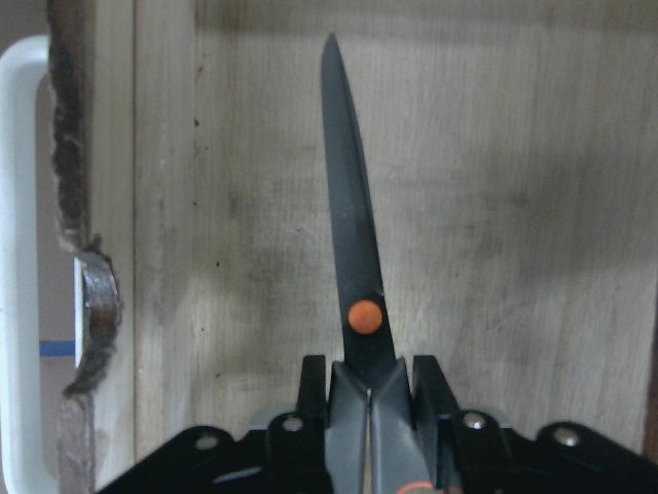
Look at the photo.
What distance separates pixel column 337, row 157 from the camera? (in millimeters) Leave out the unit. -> 145
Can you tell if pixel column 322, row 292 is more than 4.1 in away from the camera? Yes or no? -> Yes
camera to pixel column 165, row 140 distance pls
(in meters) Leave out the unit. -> 0.15
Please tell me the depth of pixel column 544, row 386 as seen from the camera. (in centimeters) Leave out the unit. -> 20
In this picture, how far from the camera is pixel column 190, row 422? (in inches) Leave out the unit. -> 7
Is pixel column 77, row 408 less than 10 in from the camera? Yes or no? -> Yes
